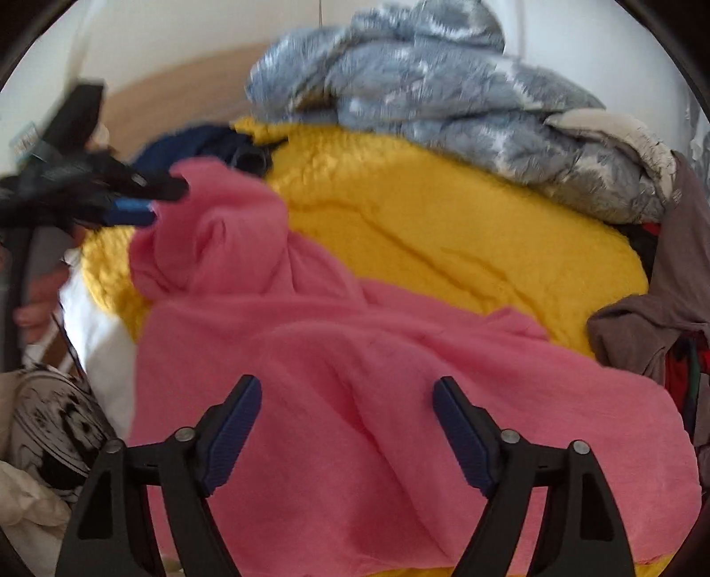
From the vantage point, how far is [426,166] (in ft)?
1.417

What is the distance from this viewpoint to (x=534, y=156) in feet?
1.065

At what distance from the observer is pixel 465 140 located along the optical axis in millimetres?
382

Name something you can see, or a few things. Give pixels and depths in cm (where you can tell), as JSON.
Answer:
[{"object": "brownish-grey garment", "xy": [656, 319]}, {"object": "yellow knitted blanket", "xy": [466, 231], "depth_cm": 31.2}, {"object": "pink garment", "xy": [355, 355]}, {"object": "grey-blue patterned duvet", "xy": [443, 97], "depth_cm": 35.7}]

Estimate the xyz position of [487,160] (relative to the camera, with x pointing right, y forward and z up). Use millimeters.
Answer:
(232, 369, 241)

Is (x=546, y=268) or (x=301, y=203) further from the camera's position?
(x=301, y=203)

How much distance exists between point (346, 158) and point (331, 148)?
0.205ft

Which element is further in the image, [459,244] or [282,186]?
[282,186]

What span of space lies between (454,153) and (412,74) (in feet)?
0.546

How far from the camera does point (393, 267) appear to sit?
0.282m

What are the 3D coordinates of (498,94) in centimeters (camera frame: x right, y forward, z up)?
(26.0, 31.5, 36.3)

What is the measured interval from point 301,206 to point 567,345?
362mm

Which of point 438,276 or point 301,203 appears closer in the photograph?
point 438,276

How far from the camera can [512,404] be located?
0.128 m

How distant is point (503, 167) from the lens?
35.6cm

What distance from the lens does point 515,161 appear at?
1.121ft

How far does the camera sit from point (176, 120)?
0.774 meters

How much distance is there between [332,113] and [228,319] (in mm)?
639
